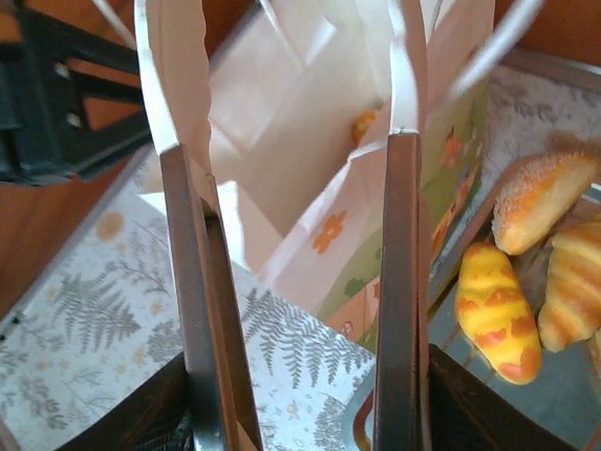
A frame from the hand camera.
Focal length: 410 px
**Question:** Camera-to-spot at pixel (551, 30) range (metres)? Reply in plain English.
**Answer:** It's roughly 0.449 metres from the lens.

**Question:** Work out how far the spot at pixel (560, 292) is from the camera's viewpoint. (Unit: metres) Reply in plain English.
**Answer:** 0.342 metres.

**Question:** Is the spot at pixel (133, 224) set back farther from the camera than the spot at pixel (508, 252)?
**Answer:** Yes

